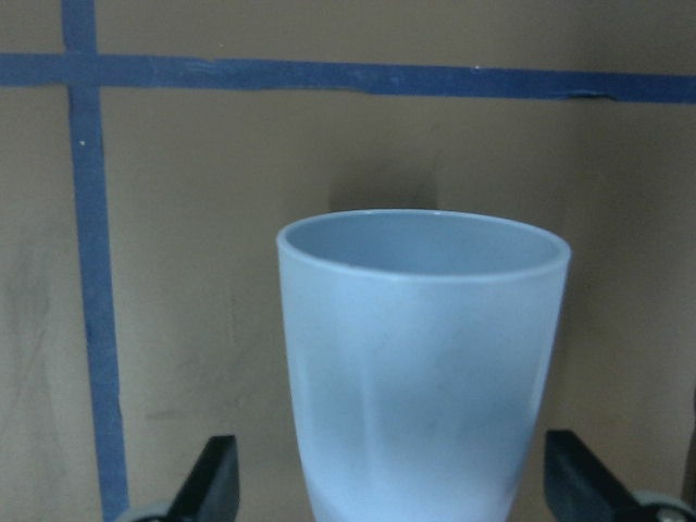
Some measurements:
How much must you move, and which ways, to put your fingers on the cup? I need it in centimetres.
0.7 centimetres to the right, 3.7 centimetres up and 2.9 centimetres back in the hand's frame.
